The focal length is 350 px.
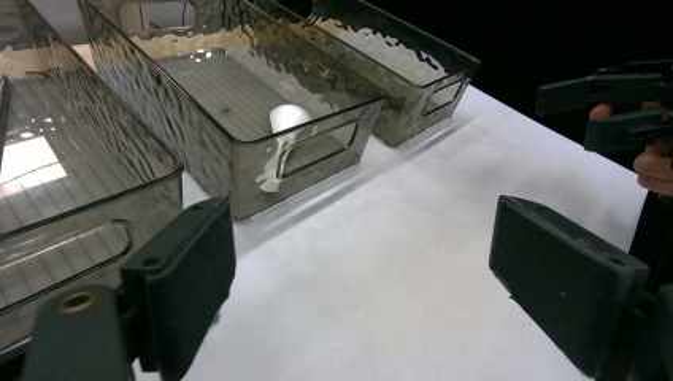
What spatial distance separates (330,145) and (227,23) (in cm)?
21.3

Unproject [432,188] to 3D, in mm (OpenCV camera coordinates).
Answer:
(97, -3, 347)

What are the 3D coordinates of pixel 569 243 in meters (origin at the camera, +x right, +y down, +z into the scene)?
(0.046, 0.011, 0.068)

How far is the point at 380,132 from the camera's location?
37.9 centimetres

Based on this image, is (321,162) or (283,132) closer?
(283,132)

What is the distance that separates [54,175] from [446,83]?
36.2 centimetres

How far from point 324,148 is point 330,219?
0.296 ft

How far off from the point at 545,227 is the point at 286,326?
175mm

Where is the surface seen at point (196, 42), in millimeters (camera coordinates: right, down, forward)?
(-171, -181, 417)

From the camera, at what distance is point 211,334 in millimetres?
199

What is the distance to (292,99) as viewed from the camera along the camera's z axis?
388 mm

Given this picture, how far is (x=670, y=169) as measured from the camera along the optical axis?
10.53 inches

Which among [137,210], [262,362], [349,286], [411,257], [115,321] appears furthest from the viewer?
[411,257]

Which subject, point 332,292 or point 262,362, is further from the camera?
point 332,292

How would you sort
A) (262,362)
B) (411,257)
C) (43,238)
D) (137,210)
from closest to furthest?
(43,238)
(137,210)
(262,362)
(411,257)

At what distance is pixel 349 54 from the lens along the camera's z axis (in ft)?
1.189

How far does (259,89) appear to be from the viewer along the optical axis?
15.60 inches

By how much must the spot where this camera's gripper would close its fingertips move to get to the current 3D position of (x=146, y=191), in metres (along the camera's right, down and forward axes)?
(-0.103, -0.007, 0.056)

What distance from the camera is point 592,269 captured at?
6.3 cm

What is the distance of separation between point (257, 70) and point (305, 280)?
27.8 centimetres

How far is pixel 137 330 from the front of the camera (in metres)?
0.063

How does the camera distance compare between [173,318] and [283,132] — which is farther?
[283,132]

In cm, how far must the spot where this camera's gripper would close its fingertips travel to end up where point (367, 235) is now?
17.0

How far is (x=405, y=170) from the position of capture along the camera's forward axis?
1.172ft

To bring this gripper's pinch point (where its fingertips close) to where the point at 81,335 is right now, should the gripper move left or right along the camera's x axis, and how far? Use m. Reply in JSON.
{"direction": "left", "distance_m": 0.047}

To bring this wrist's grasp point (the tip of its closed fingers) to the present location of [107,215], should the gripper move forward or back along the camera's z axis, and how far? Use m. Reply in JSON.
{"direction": "forward", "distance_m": 0.047}

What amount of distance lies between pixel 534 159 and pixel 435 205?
203 mm
